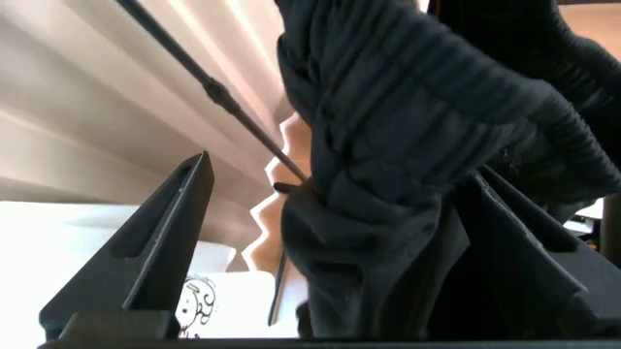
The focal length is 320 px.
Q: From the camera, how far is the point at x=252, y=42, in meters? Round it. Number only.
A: 1.00
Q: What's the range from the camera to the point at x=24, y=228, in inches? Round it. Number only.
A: 17
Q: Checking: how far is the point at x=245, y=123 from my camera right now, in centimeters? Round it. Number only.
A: 66
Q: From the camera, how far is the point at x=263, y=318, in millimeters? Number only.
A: 855
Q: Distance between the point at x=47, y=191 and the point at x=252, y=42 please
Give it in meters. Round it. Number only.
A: 0.72
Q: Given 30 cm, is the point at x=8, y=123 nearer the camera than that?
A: nope
